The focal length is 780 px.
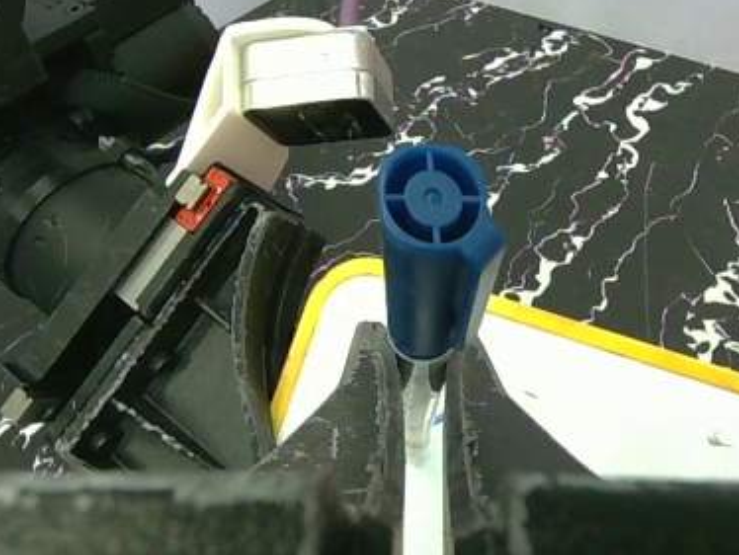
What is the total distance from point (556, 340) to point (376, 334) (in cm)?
10.8

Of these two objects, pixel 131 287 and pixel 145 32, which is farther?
pixel 145 32

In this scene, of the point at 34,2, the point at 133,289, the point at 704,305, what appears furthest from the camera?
the point at 704,305

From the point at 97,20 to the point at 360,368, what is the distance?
0.714ft

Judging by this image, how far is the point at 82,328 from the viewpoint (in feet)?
0.774

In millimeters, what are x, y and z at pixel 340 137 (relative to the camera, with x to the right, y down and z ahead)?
(-9, -47, 261)

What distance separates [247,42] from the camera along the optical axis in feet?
0.794

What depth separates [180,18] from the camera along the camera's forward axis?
0.309 meters

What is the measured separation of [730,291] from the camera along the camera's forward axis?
42.5cm

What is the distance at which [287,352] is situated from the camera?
0.265 metres

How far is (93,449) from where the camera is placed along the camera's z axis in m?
0.246

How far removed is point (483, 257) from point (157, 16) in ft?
0.849

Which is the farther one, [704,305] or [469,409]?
[704,305]

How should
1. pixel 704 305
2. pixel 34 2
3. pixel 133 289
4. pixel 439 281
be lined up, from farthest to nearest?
pixel 704 305
pixel 34 2
pixel 133 289
pixel 439 281

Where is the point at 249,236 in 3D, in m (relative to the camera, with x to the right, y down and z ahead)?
(-0.036, -0.013, 0.238)

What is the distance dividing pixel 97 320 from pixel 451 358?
15.0cm

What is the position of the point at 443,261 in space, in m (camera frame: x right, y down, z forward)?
(0.008, -0.002, 0.081)

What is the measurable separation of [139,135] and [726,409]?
8.98 inches

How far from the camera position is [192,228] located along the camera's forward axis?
0.773 feet

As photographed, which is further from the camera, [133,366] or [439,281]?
[133,366]

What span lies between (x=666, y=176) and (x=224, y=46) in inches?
14.10

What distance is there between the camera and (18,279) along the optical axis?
0.264m

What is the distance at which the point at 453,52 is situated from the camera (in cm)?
64.3
